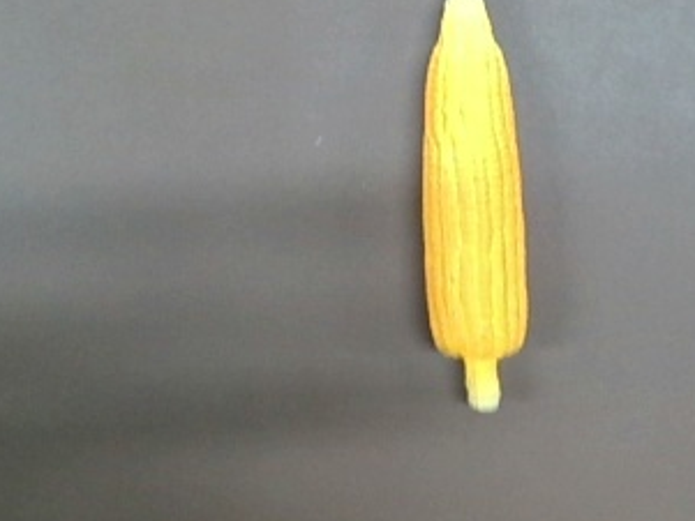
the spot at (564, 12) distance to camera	44.1 centimetres
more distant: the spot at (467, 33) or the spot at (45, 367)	The spot at (45, 367)
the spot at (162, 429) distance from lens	50.9 centimetres
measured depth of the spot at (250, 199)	48.0 centimetres
